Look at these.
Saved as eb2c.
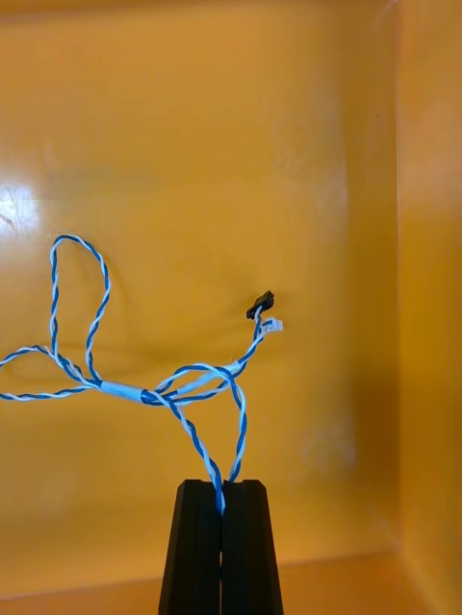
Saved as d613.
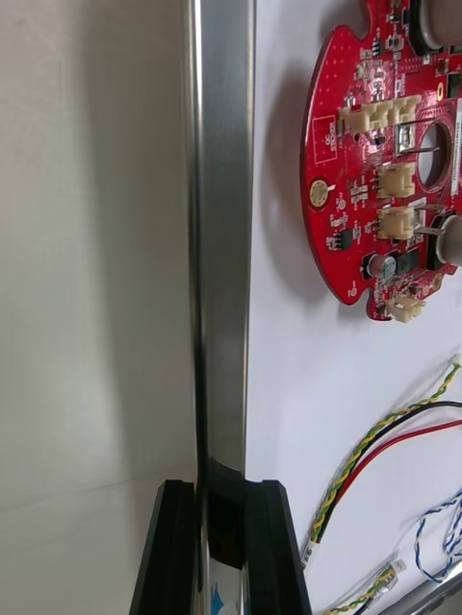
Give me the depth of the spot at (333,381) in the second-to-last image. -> About 0.184 m
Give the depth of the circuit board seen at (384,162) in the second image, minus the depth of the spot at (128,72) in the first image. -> -0.030 m
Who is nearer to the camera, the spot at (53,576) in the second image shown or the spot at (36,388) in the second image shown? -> The spot at (36,388) in the second image shown
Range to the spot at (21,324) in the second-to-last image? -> About 0.171 m
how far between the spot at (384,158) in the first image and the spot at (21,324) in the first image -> About 0.178 m
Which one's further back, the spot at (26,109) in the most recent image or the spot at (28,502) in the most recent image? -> The spot at (28,502) in the most recent image
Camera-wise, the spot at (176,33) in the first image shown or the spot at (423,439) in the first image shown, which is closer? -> The spot at (176,33) in the first image shown
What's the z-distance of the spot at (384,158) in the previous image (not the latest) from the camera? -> About 0.166 m
